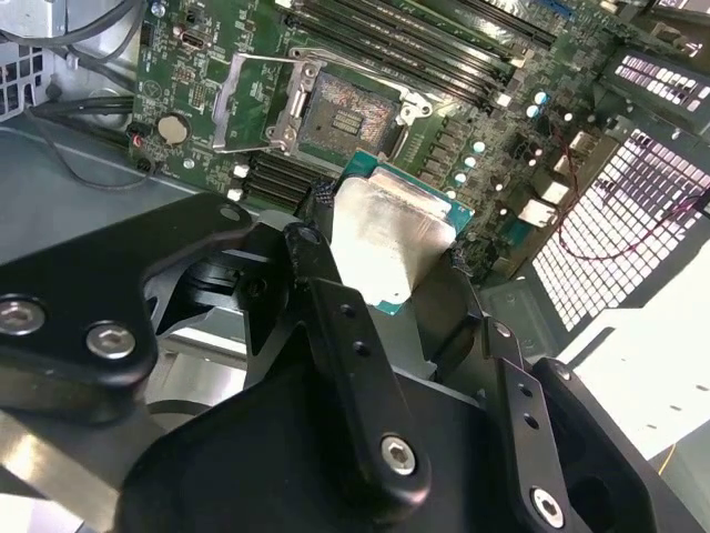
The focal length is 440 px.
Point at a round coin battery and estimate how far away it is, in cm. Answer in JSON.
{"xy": [171, 128], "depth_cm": 30.8}
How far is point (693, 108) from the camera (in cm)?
21.1
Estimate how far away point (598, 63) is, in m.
0.282
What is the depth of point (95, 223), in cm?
26.7
